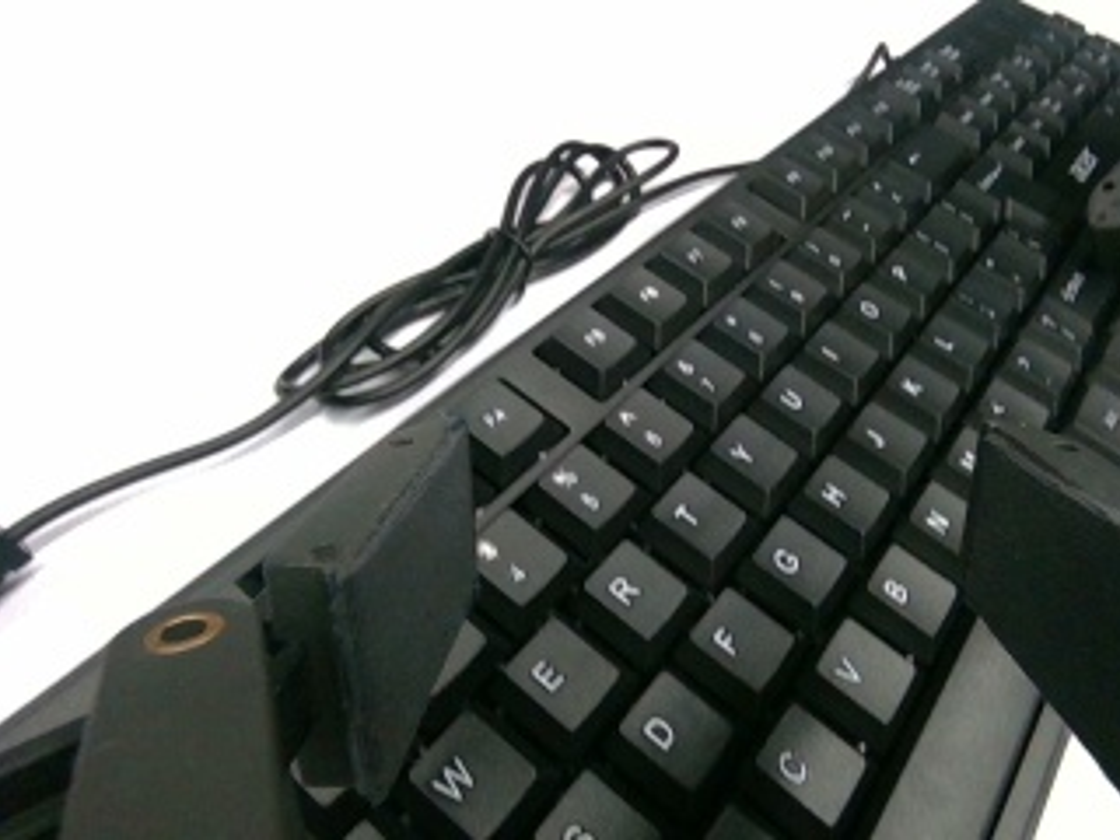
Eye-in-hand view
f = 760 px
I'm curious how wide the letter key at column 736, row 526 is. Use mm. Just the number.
17

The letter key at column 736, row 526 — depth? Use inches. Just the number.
5.5

